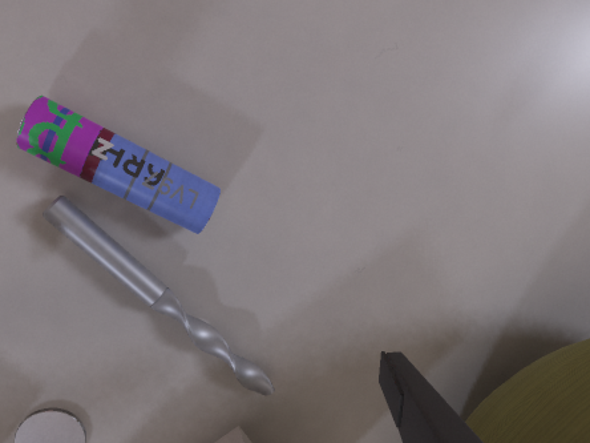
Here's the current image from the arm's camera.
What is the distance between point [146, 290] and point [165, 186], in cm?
3.0 cm
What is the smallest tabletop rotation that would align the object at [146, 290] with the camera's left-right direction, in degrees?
47 deg
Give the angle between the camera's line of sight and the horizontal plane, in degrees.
71 deg
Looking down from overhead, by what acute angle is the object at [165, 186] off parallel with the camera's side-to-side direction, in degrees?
29 deg
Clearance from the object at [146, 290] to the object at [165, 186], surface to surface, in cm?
0.7 cm
